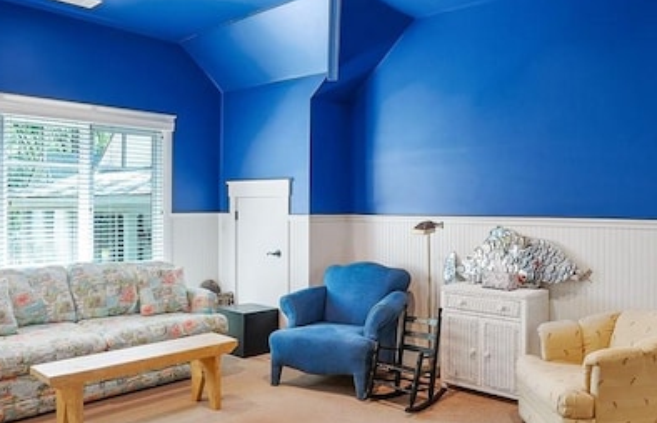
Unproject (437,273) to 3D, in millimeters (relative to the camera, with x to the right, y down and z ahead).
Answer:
(910, 519, 4821)

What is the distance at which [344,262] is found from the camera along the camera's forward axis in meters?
5.52

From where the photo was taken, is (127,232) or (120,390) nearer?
(120,390)

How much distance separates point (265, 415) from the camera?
3742 mm

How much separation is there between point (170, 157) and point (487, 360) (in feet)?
11.7

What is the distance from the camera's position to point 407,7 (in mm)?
4711

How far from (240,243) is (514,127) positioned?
294 cm

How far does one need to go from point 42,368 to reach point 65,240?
1981 millimetres

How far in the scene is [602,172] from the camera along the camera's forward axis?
388 cm

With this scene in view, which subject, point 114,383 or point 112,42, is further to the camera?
point 112,42

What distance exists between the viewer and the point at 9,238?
4764 millimetres

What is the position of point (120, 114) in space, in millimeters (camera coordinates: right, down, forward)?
(-1888, -890, 5402)

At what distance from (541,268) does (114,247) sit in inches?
146

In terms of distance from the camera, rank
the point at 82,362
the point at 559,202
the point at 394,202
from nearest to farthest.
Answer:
1. the point at 82,362
2. the point at 559,202
3. the point at 394,202

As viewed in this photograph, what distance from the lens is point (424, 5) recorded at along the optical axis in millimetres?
4640

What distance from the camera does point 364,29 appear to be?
4.76 m

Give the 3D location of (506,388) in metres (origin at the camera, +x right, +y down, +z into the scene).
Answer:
(1.21, 1.20, 3.92)

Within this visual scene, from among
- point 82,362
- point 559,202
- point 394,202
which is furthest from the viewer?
point 394,202

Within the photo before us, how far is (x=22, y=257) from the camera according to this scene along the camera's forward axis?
4848mm

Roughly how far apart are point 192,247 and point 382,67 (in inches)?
102

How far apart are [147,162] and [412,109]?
258 cm

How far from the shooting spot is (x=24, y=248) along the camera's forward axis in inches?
191

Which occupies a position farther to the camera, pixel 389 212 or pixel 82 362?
pixel 389 212
